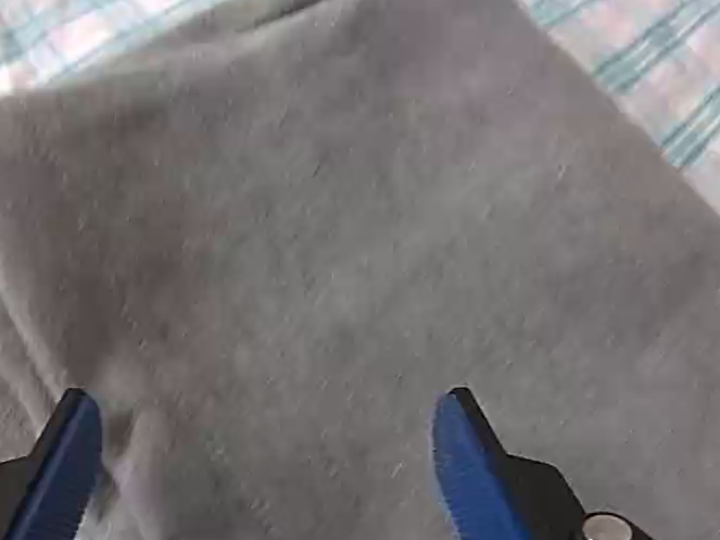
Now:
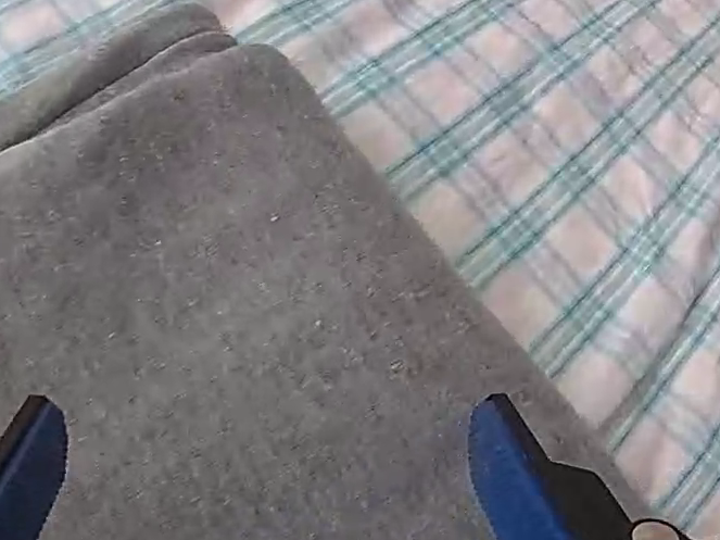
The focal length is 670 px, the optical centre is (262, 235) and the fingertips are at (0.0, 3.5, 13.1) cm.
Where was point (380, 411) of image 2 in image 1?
[620, 250]
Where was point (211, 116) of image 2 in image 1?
[445, 10]
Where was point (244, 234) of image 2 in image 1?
[487, 101]
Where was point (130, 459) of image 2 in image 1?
[396, 299]
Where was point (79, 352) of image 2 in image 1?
[342, 202]
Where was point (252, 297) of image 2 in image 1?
[501, 152]
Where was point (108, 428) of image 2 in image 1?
[372, 272]
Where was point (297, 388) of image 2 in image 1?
[548, 231]
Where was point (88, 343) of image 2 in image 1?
[350, 194]
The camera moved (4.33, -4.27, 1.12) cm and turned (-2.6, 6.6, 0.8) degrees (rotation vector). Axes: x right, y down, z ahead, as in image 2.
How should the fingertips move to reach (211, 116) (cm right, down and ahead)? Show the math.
In image 1: (445, 10)
Lens distortion: too large to triangulate
Depth by eye ≈ 16.9 cm
Right of the camera = (x - centre x) · depth / focal length = (211 - 262) · 16.9 / 670 = -1.3 cm
Down from the camera = (y - centre y) · depth / focal length = (116 - 235) · 16.9 / 670 = -3.0 cm
From the fingertips = (right, down, depth) - fingertips = (-1.3, -3.0, 16.9) - (0.0, 3.5, 13.1) = (-1.3, -6.5, 3.8) cm
Is that point where the fingertips would close? no
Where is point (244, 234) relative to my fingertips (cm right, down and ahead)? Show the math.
In image 1: (487, 101)
Lens distortion: small
Corrected for the turn = (487, 101) rotated by (2.6, -6.6, -0.8) degrees = (404, 71)
Disparity in y = 71 - 234 = -163 px
Pixels from centre = 71 - 235 = -164 px
Depth = (focal length · move down - pixels from centre · move ahead) / disparity = (670 · (-4.27) - (-164) · 1.12) / (-163) = (-2860.9 - (-183.68)) / (-163) = -2677.22 / (-163) = 16.4 cm
Right of the camera = (x - centre x) · depth / focal length = (244 - 262) · 16.4 / 670 = -0.4 cm
Down from the camera = (y - centre y) · depth / focal length = (234 - 235) · 16.4 / 670 = 0.0 cm
From the fingertips = (right, down, depth) - fingertips = (-0.4, 0.0, 16.4) - (0.0, 3.5, 13.1) = (-0.4, -3.5, 3.3) cm
Is that point where the fingertips would close? no
